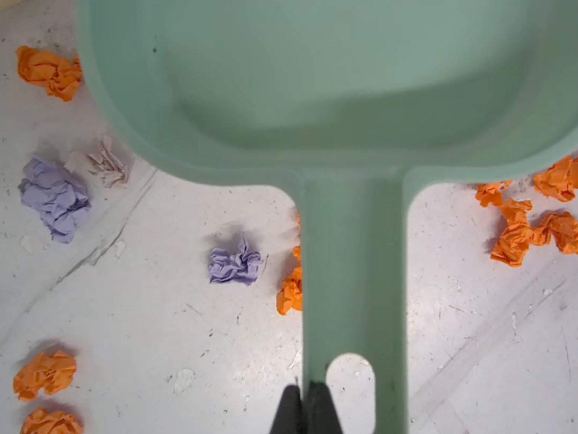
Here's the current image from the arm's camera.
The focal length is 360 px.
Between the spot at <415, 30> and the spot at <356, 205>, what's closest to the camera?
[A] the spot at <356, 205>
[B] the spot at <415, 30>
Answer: [A] the spot at <356, 205>
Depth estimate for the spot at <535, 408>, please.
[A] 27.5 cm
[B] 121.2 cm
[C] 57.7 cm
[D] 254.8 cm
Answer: [A] 27.5 cm
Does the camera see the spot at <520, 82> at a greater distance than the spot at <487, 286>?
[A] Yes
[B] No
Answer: [B] No
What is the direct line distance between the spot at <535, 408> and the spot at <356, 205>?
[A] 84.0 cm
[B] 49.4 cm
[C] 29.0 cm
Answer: [C] 29.0 cm
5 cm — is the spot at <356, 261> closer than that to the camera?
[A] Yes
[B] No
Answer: [B] No
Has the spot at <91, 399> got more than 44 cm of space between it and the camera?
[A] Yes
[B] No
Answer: [B] No
